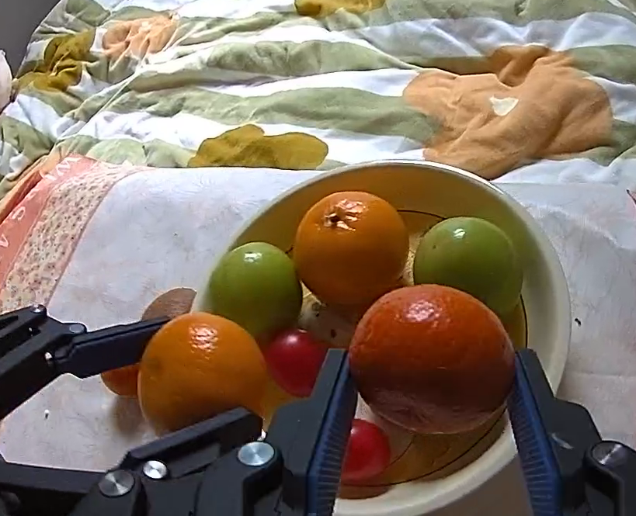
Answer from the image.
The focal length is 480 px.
Along the camera's viewing axis, the darker tangerine at pixel <432, 360> is 9.4 centimetres out.
In camera coordinates, the spot at pixel <157, 124> has a depth of 85.4 centimetres.
Between the spot at pixel <129, 386> and the spot at pixel <145, 447>, the object deeper in the scene is the spot at pixel <129, 386>.
